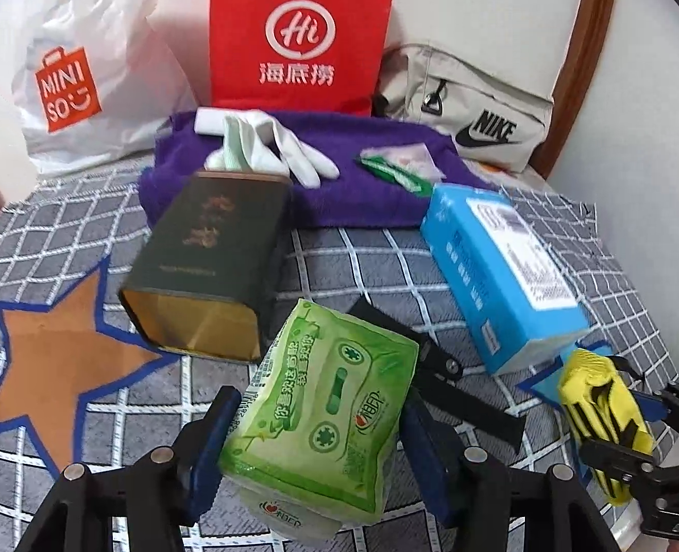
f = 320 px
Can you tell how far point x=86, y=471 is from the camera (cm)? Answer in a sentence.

Relative to the camera, point x=86, y=471 sits at a depth of 5.1 cm.

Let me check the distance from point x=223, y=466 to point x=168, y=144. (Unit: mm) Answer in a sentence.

Point x=168, y=144 lies at a distance from point x=223, y=466 of about 317 mm.

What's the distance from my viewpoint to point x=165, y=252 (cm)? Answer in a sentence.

Point x=165, y=252 appears at a camera distance of 15.0 cm.

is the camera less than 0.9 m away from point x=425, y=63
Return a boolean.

True

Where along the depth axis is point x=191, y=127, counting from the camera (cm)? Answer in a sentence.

Point x=191, y=127 lies at roughly 31.7 cm from the camera.

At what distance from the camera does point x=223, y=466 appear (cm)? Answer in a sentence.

Point x=223, y=466 sits 7.7 cm from the camera.

